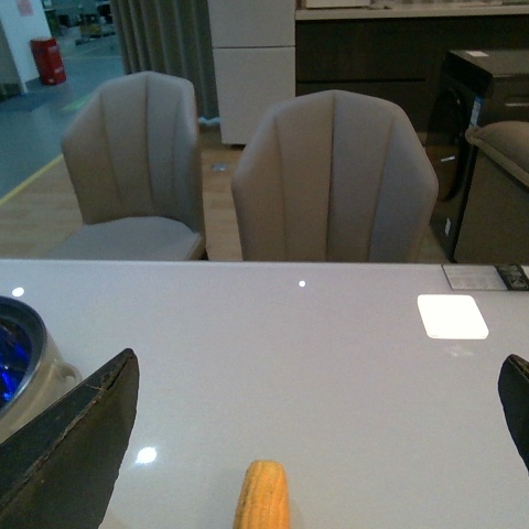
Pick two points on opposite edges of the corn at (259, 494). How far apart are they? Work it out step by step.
Physical span ~ 4.1 cm
Endpoints: (240, 494), (288, 494)
Span in pixels = 288 - 240 = 48 px
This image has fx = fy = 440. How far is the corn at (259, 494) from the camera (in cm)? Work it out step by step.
Distance = focal length * physical span / span in pixels = 440 * 4.1 / 48 = 37.6 cm
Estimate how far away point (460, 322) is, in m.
0.658
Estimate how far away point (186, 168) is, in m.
1.345
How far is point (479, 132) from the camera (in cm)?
168.4
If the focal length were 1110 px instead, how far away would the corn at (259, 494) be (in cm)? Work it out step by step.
Distance = focal length * physical span / span in pixels = 1110 * 4.1 / 48 = 94.8 cm
